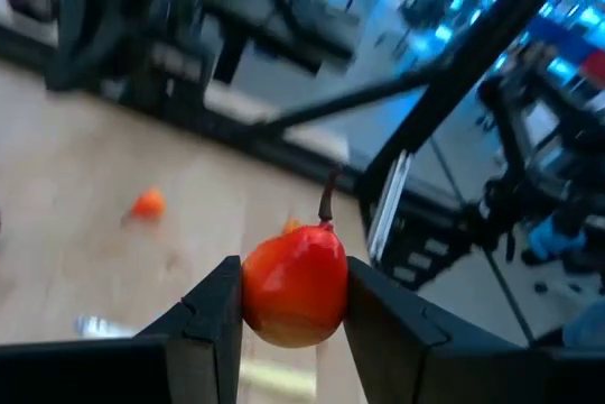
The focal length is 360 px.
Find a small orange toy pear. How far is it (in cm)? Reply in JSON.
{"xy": [295, 268], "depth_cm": 8.9}
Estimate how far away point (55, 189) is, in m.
0.374
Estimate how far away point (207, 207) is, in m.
0.442
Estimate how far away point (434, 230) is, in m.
0.604
